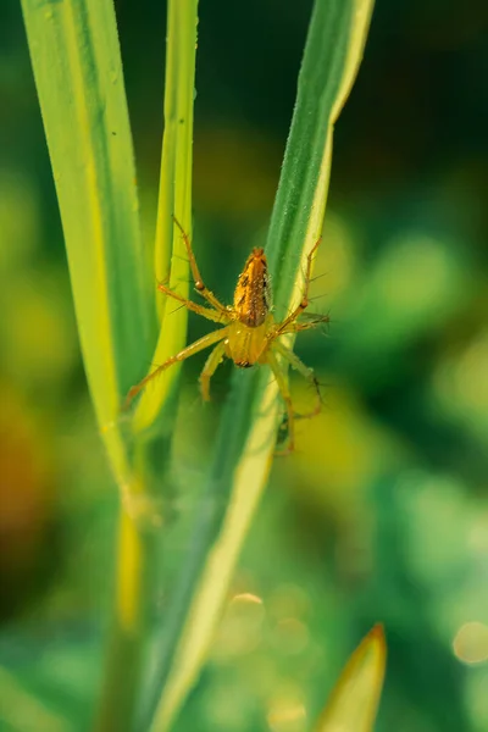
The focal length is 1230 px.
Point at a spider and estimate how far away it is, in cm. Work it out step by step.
Location: (245, 331)
Endpoints: (175, 218), (319, 411)
Apparent size = √((319 - 175)² + (411 - 218)²) = 241 px
Physical size ≈ 1.8 cm
Distance = focal length × physical size / apparent size = 1230 × 1.8 / 241 = 9.2 cm
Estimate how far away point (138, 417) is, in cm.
7.8
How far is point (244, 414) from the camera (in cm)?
8.1
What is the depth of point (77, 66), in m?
0.070
